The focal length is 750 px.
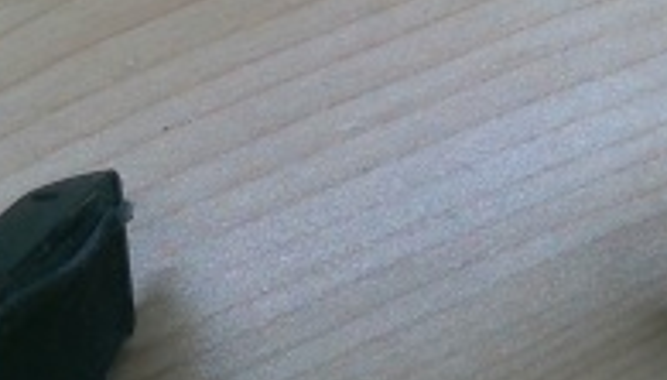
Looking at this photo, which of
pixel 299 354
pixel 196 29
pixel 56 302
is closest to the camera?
pixel 56 302

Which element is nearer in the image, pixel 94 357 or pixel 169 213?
pixel 94 357

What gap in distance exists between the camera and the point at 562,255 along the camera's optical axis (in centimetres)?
11.1

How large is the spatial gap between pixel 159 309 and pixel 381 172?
1.55 inches

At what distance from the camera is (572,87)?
0.405 ft

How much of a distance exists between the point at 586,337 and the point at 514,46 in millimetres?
51

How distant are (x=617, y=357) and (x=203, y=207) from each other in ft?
0.212

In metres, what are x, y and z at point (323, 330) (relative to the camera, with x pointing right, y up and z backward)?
(-0.001, -0.020, -0.106)

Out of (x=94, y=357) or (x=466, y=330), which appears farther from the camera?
(x=466, y=330)

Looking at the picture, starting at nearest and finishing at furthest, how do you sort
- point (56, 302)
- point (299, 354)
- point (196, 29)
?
point (56, 302), point (299, 354), point (196, 29)

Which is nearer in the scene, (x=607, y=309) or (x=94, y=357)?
(x=94, y=357)

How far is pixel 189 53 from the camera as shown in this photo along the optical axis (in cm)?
12.6

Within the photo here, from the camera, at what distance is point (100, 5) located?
131 millimetres

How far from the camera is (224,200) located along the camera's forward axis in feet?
0.377

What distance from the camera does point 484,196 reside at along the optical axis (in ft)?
0.379

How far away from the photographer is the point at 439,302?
4.27 inches

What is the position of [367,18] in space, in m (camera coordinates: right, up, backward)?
(0.006, 0.030, -0.130)

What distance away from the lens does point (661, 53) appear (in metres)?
0.127

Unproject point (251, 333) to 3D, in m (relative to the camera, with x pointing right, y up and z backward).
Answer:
(-0.012, -0.020, -0.106)

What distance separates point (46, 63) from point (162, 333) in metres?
0.052

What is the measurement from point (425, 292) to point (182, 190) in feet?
0.132

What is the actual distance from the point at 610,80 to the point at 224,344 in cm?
7.6

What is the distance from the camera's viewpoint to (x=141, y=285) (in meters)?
0.110
